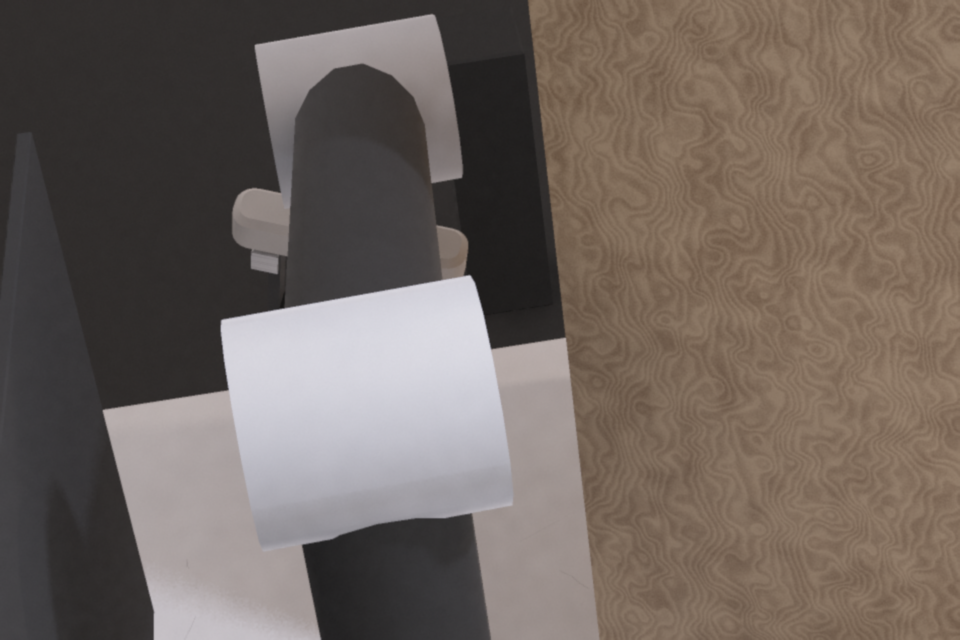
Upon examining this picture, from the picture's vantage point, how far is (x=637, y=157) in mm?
1211

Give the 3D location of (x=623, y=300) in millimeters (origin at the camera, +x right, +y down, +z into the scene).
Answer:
(77, -10, 1270)

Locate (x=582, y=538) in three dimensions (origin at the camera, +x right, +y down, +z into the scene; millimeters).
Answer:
(71, 151, 1634)

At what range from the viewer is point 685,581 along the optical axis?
1.373 meters

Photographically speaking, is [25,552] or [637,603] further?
[637,603]

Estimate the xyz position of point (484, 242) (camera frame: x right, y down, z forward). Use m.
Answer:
(0.006, -0.112, 3.413)

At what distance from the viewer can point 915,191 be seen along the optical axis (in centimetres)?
115.2

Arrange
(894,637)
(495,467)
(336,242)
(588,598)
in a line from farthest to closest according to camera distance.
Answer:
1. (588,598)
2. (894,637)
3. (336,242)
4. (495,467)

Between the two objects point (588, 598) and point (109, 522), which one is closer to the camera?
point (109, 522)

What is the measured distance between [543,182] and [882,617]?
2.480 meters

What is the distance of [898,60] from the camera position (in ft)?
3.655

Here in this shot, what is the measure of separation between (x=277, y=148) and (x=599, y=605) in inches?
13.23

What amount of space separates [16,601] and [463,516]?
204 millimetres

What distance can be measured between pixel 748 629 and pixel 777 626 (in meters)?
0.019

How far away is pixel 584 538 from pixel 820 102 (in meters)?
0.559

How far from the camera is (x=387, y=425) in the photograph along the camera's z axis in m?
1.005

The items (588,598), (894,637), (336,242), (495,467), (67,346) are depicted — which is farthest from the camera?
(588,598)

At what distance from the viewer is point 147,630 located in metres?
1.384

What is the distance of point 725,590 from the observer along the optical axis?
1364 millimetres

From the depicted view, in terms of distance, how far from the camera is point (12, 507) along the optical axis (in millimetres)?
1018

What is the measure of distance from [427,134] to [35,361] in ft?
1.235

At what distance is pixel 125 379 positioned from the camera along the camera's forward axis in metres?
3.458

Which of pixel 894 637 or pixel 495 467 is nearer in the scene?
pixel 495 467
